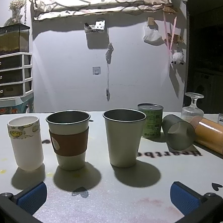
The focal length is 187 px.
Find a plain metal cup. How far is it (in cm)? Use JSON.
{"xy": [124, 138], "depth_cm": 34.7}
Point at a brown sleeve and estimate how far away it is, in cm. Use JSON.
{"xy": [70, 141], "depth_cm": 33.3}
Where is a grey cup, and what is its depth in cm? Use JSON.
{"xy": [179, 135], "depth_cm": 44.1}
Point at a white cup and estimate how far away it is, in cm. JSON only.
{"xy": [26, 143], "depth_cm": 32.5}
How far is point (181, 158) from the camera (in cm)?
41.4
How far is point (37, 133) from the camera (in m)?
0.340
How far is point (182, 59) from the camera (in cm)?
118.0
